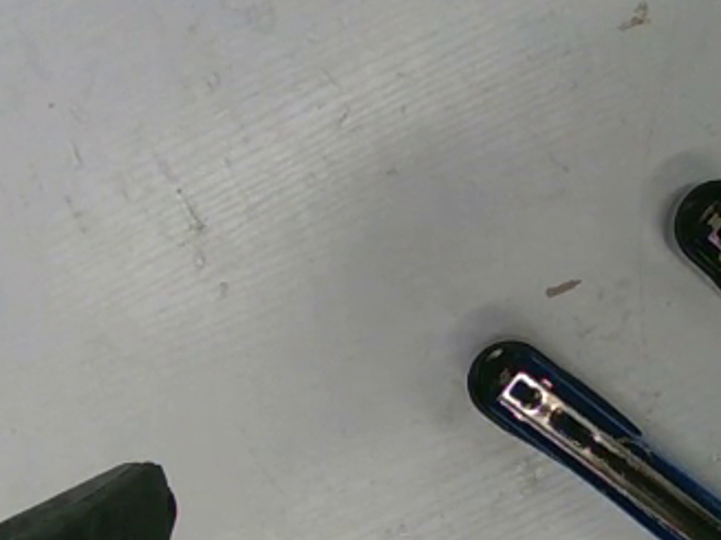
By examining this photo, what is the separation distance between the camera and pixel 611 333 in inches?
12.90

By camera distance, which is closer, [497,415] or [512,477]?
[497,415]

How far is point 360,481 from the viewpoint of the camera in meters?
0.338

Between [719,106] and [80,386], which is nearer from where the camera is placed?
[719,106]

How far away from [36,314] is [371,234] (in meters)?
0.117

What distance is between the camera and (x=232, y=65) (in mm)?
326

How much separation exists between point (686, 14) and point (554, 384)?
130 millimetres

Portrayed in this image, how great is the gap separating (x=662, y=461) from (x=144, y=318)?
183 mm

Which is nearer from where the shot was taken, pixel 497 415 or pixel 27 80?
pixel 497 415

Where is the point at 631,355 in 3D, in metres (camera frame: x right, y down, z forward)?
(0.096, 0.030, 0.328)

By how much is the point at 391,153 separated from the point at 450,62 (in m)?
0.035

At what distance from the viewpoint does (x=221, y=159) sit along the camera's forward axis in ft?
1.081

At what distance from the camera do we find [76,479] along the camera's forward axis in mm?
344

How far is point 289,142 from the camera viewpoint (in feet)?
1.075

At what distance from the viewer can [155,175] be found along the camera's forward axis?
1.087 feet

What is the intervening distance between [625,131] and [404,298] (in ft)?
0.308

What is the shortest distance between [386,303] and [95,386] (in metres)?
0.104

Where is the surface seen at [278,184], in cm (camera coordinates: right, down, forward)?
(-2.6, -2.8, 32.9)

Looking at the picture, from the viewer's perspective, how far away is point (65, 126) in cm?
33.1

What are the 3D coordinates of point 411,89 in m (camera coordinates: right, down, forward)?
(0.018, -0.059, 0.323)

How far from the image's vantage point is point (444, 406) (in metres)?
0.334
